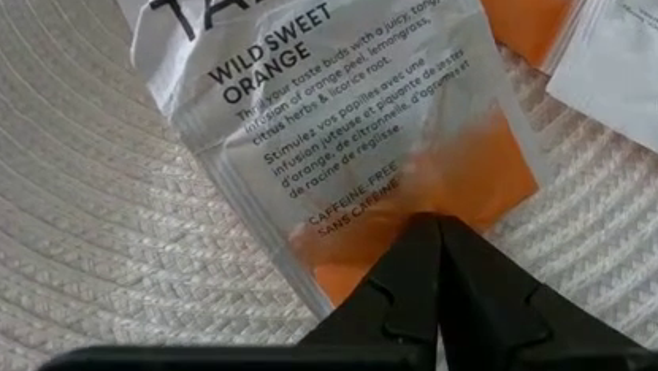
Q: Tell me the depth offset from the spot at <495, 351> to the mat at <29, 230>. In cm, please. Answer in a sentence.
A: From the camera, the mat at <29, 230> is more distant than the spot at <495, 351> by 4.9 centimeters.
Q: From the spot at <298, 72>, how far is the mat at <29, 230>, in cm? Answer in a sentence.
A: The distance of the spot at <298, 72> from the mat at <29, 230> is about 6.4 centimeters.
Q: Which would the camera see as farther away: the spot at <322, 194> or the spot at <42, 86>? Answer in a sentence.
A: Out of the spot at <322, 194> and the spot at <42, 86>, the one further from the camera is the spot at <42, 86>.
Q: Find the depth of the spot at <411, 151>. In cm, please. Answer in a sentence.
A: In camera coordinates, the spot at <411, 151> has a depth of 9.9 centimeters.
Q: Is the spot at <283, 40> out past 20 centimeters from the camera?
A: No.
